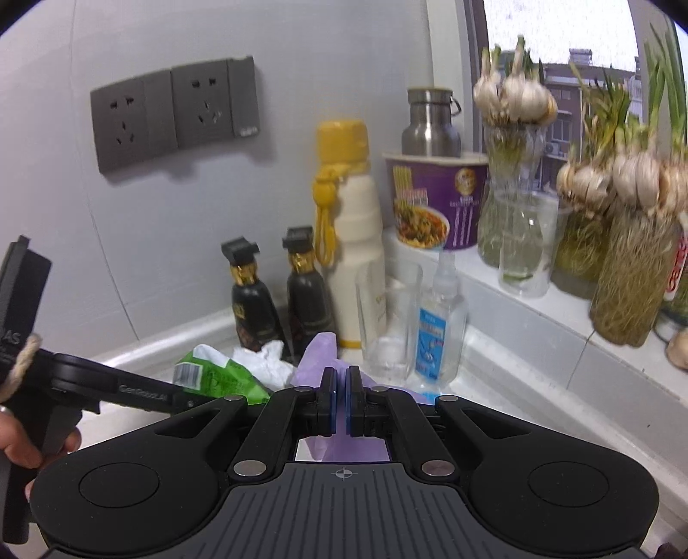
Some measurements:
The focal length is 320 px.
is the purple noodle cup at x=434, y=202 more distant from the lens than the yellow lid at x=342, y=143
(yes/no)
Yes.

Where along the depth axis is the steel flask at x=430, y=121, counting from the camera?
Approximately 12.3 inches.

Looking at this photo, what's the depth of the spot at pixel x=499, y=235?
Approximately 11.5 inches.

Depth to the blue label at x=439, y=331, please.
Approximately 11.1 inches.

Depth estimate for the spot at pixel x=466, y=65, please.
Approximately 12.2 inches.

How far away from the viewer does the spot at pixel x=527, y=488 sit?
Approximately 1.8 inches.

